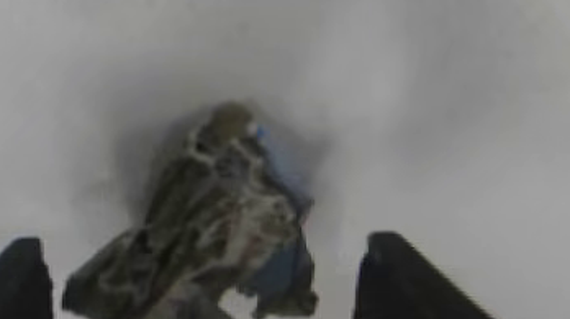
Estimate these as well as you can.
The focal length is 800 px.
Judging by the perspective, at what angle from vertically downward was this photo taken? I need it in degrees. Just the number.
34
